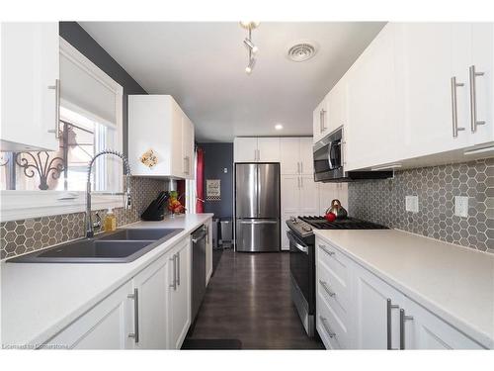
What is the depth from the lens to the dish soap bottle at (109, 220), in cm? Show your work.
Edge pixels: (110, 208), (109, 231)
True span across the view ≈ 18.9 cm
Apparent span = √((110 − 109)² + (231 − 208)²) = 23 px
Focal length ≈ 230 px
Distance from the camera = focal length × true span ÷ apparent span = 230 × 18.9 ÷ 23 = 189.0 cm
